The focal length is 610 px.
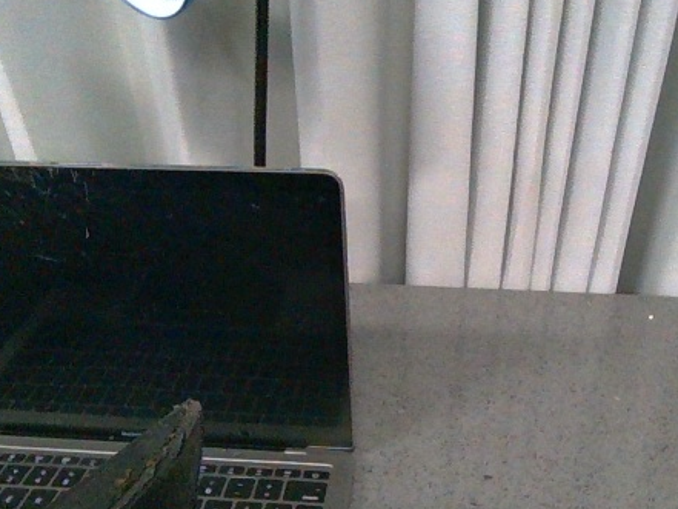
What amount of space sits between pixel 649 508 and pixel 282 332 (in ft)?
0.856

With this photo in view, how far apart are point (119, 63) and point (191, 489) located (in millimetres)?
595

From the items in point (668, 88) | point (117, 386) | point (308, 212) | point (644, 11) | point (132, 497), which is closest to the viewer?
point (132, 497)

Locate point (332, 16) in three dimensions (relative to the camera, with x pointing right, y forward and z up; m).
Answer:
(-0.004, 0.504, 0.192)

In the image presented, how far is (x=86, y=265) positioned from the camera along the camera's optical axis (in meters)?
0.361

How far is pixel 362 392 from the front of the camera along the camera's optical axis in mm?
487

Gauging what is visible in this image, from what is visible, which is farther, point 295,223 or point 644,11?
point 644,11

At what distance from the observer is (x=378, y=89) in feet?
1.800

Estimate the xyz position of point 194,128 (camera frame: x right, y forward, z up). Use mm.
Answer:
(-130, 575, 114)

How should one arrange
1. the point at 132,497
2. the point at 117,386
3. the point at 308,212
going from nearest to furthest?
the point at 132,497 → the point at 308,212 → the point at 117,386

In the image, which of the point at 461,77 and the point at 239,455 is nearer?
the point at 239,455

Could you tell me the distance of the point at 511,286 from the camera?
0.615 meters

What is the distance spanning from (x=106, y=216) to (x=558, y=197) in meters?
0.390

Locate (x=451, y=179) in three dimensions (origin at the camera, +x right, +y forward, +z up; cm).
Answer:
(10.4, 55.9, 6.9)

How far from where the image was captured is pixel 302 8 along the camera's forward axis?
1.669 feet

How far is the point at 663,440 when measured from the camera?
1.376 ft

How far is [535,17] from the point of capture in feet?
1.556

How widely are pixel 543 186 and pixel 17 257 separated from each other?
0.420m

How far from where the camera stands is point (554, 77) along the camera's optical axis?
0.500 meters

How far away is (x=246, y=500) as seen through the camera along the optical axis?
39.2 cm

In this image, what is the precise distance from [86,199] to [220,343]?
0.372 feet

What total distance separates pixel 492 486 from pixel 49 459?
30.5cm

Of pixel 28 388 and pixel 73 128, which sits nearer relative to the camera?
pixel 28 388
